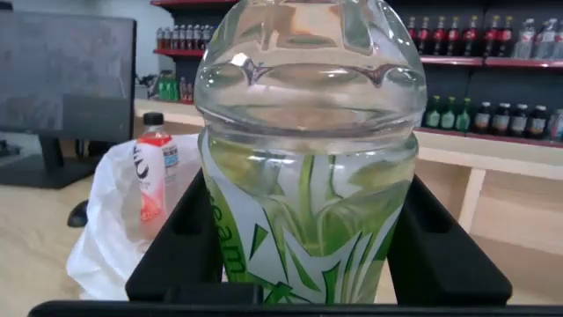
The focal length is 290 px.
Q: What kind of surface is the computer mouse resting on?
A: It is resting on a light wood-coloured tabletop.
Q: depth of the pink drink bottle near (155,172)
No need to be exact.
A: About 44 centimeters.
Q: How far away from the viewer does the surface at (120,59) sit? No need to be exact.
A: 68 centimeters or so.
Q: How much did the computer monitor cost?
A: Can't tell from a photo.
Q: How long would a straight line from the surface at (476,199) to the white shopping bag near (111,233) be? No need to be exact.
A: About 58 centimeters, straight-line.
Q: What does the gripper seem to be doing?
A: It seems to be gripping a clear container with a green and white label.
